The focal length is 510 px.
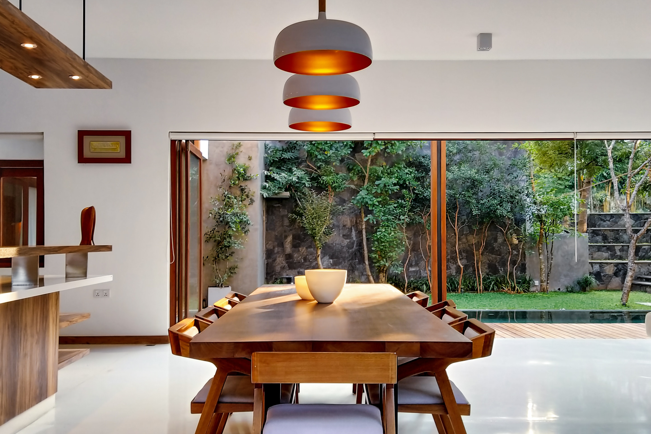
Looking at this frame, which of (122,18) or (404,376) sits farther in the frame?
(122,18)

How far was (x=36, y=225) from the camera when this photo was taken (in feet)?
18.0

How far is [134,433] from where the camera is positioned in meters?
2.74

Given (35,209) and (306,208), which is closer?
(35,209)

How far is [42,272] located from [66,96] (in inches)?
70.7

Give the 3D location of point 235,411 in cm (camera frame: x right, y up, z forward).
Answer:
(-36, -77, 203)

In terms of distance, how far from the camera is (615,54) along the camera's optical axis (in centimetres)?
515

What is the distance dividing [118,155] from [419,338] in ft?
14.0

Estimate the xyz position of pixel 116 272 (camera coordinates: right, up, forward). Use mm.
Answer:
(-2098, -554, 5141)

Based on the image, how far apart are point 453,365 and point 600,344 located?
193 cm

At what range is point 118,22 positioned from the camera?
4.25 metres

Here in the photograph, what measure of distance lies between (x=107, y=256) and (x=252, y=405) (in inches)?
144

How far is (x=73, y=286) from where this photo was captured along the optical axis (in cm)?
303

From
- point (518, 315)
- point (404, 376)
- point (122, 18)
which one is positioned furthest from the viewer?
point (518, 315)

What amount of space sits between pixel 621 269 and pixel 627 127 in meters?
4.35

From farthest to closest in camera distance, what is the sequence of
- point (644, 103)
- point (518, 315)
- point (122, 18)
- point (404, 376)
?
1. point (518, 315)
2. point (644, 103)
3. point (122, 18)
4. point (404, 376)

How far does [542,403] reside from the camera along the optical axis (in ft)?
10.6

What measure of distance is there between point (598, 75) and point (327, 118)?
3.68 m

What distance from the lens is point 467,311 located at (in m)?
7.86

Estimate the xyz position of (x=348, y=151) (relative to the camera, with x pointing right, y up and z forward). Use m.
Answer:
(0.37, 1.06, 8.21)

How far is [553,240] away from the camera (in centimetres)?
863

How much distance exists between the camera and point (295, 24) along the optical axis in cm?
214

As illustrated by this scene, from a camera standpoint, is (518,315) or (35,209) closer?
(35,209)
